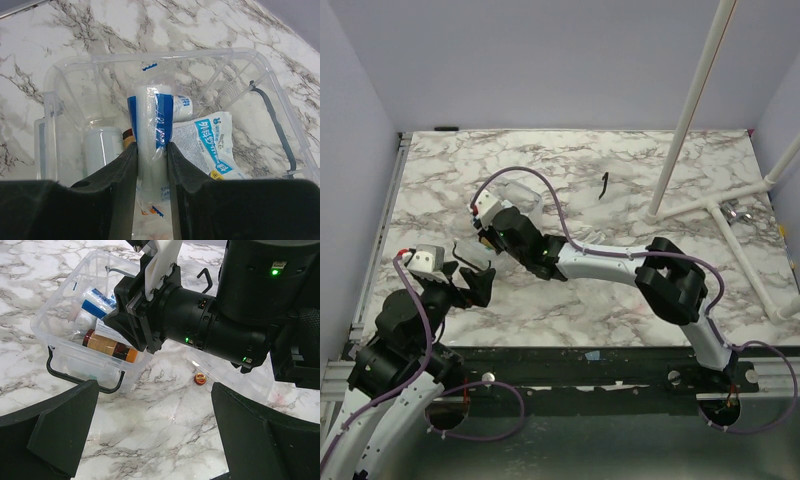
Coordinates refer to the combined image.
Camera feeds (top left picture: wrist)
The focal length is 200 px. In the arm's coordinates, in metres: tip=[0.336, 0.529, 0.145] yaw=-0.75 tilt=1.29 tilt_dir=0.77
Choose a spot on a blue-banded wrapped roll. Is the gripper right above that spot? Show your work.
Blue-banded wrapped roll: pixel (150, 112)
Where the gripper would land: (153, 146)
Offset right in the image: about -0.005 m
Offset up in the image: about 0.017 m
Image right, in the arm's axes = (cos(yaw), sin(yaw)) = (cos(-0.75), sin(-0.75)) = (0.732, -0.682)
Image up, in the arm's axes = (-sin(yaw), cos(yaw)) = (0.682, 0.732)
Move = offset right * image right + offset up * image up = -0.005 * (0.732, -0.682) + 0.017 * (0.682, 0.732) = (0.008, 0.016) m
Target = tip + move = (0.336, 0.529) + (0.008, 0.016) = (0.344, 0.545) m
Distance to move = sqrt(0.008^2 + 0.016^2) = 0.018 m
Lined up (within 0.02 m)? 0.018 < 0.02, so yes
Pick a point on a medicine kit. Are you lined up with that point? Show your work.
Medicine kit: pixel (70, 67)
Where the gripper would land: (153, 146)
Offset right in the image: about -0.071 m
Offset up in the image: about 0.065 m
Image right, in the arm's axes = (cos(yaw), sin(yaw)) = (cos(-0.75), sin(-0.75)) = (0.732, -0.682)
Image up, in the arm's axes = (-sin(yaw), cos(yaw)) = (0.682, 0.732)
Move = offset right * image right + offset up * image up = -0.071 * (0.732, -0.682) + 0.065 * (0.682, 0.732) = (-0.008, 0.096) m
Target = tip + move = (0.336, 0.529) + (-0.008, 0.096) = (0.328, 0.625) m
Distance to move = sqrt((-0.008)^2 + 0.096^2) = 0.096 m
Lined up (within 0.02 m)? 0.096 >= 0.02, so no
